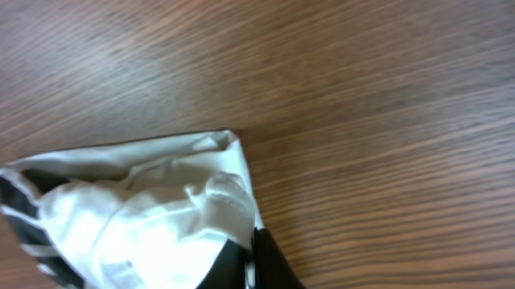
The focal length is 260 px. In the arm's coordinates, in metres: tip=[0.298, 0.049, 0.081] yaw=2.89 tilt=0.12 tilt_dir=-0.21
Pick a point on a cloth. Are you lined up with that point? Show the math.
Cloth: at (137, 215)
Going straight down, the gripper lands at: (271, 138)
Offset right in the picture ≈ -0.083 m
Offset up in the picture ≈ -0.042 m
Picture right, in the arm's axes = (cos(yaw), sin(yaw)) = (cos(2.89), sin(2.89)) = (-0.969, 0.249)
Picture up, in the arm's axes = (-sin(yaw), cos(yaw)) = (-0.249, -0.969)
Move = offset right × picture right + offset up × picture up = -0.083 × (-0.969, 0.249) + (-0.042) × (-0.249, -0.969) = (0.091, 0.020) m
New position = tip + move = (0.298, 0.049) + (0.091, 0.020) = (0.389, 0.069) m
Length of the move = √(0.091² + 0.020²) = 0.093 m
Lined up (within 0.02 m)? 0.093 ≥ 0.02, so no
